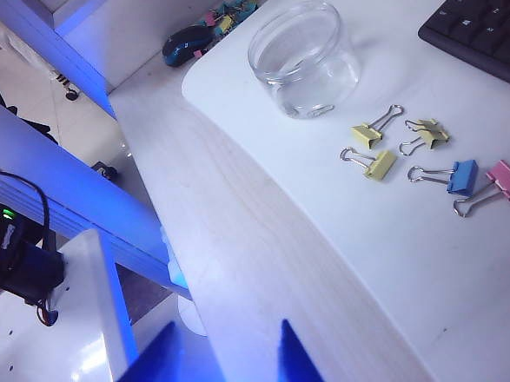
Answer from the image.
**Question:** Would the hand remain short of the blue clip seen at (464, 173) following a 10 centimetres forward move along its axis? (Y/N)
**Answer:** Y

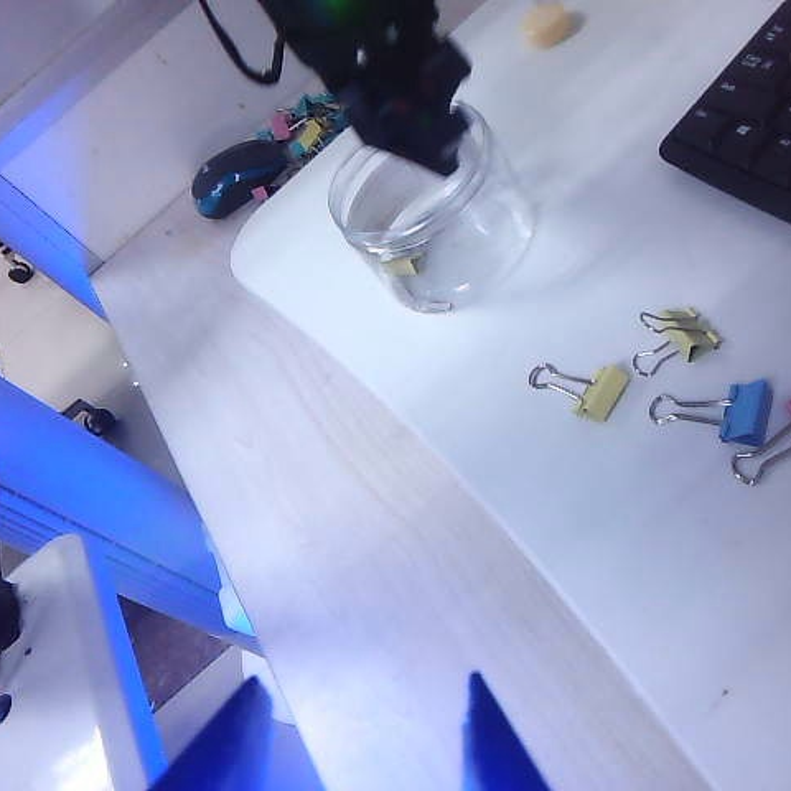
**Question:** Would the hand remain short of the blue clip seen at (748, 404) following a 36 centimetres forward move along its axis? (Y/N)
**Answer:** N

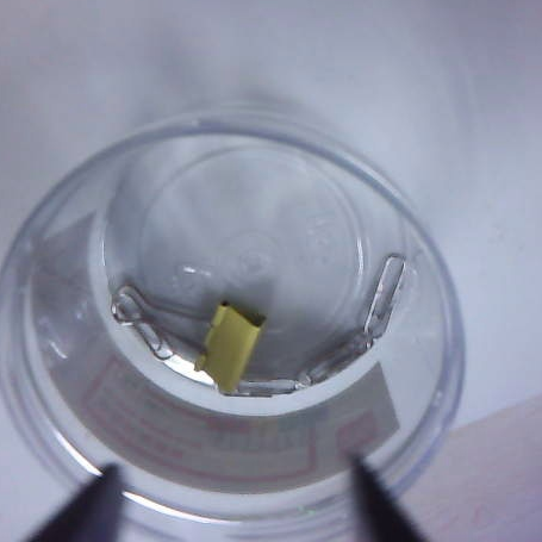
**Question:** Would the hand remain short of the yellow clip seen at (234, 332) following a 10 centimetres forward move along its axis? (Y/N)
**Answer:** N

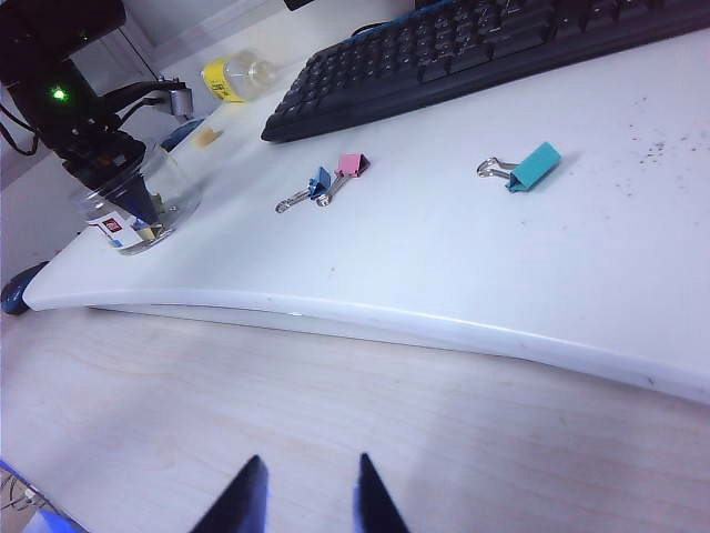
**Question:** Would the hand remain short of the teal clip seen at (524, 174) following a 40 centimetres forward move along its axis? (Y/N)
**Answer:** N

